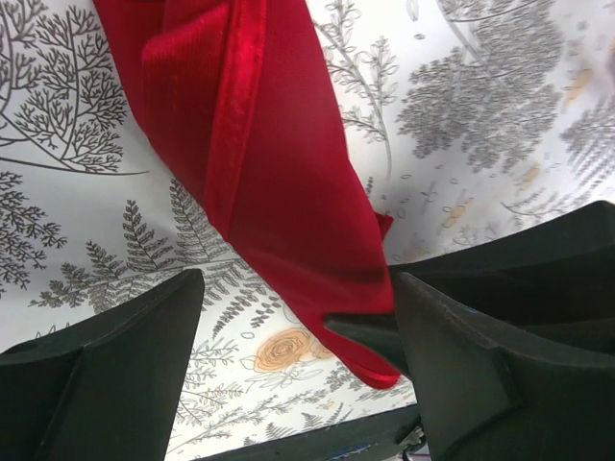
(1) What distance is there between the surface at 51,33 and the surface at 476,242?
Options: 2.7 cm | 25.6 cm | 5.7 cm | 12.1 cm
Solution: 25.6 cm
(2) What distance is the surface at 460,256 from the camera at?
Options: 11.0 cm | 17.1 cm
Solution: 17.1 cm
(3) What's the straight distance from the surface at 149,180 over to the surface at 221,197?
Solution: 2.7 cm
(4) Which is the far one, the surface at 51,33 or the surface at 184,170?
Options: the surface at 184,170 | the surface at 51,33
Solution: the surface at 184,170
(5) From where this photo was taken, how far away is the surface at 149,180?
Options: 12.7 cm | 20.9 cm
Solution: 12.7 cm
(6) What is the direct line distance between the surface at 76,16 and the surface at 184,170?
Options: 4.7 cm | 2.9 cm
Solution: 4.7 cm
